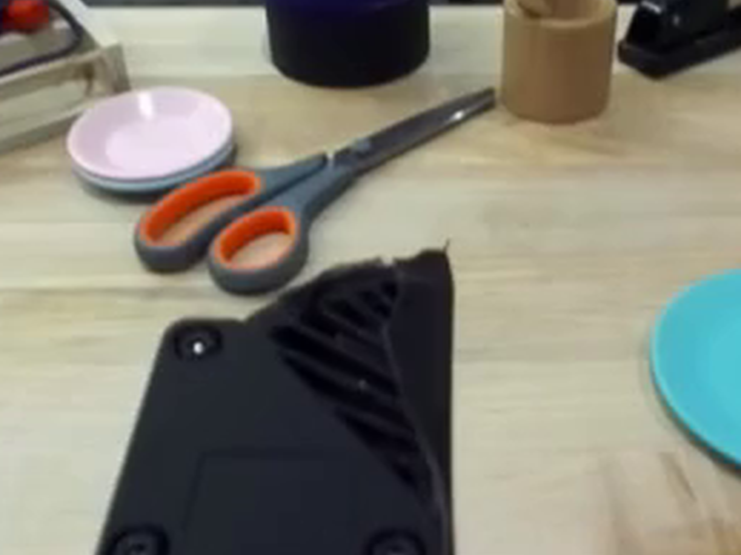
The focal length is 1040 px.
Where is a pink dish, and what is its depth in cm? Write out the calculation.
Pixel: (153, 133)
Opposite edges: (70, 133), (230, 133)
Span in the image = 230 − 70 = 160 px
Real span ≈ 7.7 cm
Depth = focal length × real span / span in the image = 1040 × 7.7 / 160 = 50.0 cm
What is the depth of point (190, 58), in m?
0.61
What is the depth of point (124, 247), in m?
0.47
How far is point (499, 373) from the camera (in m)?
0.41
